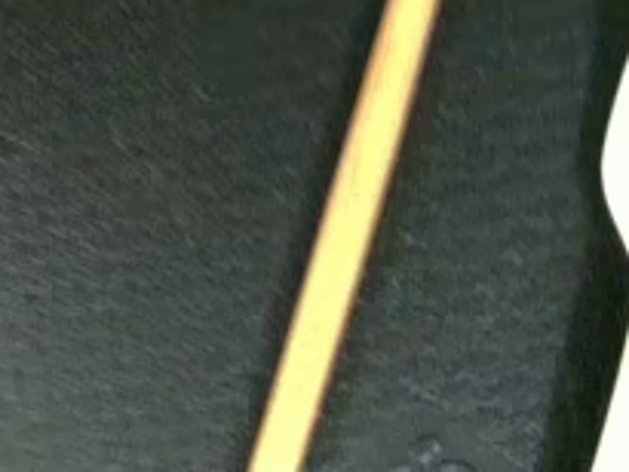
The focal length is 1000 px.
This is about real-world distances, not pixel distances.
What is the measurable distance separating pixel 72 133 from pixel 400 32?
5.8cm

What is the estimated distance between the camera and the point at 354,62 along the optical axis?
0.174 m

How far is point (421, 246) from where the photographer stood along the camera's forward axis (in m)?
0.175

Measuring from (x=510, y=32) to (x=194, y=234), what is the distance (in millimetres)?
60

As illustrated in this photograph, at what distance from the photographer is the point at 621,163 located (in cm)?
16.9

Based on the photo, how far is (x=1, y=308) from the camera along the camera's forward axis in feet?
0.581

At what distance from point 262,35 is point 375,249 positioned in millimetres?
41

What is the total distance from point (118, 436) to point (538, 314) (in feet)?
0.242

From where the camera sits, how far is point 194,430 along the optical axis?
0.177 metres

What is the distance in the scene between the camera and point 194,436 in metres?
0.177

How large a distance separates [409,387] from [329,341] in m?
0.015

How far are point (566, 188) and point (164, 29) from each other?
0.231ft

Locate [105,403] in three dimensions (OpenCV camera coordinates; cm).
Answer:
(-3.7, 3.0, 17.8)

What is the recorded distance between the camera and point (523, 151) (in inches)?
6.86

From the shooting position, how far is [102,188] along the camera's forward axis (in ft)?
0.577

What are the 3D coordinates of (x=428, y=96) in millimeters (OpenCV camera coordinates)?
(17, -23, 174)

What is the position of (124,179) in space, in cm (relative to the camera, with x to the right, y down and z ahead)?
(-3.4, -1.0, 17.6)

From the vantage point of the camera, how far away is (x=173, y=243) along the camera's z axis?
0.577ft
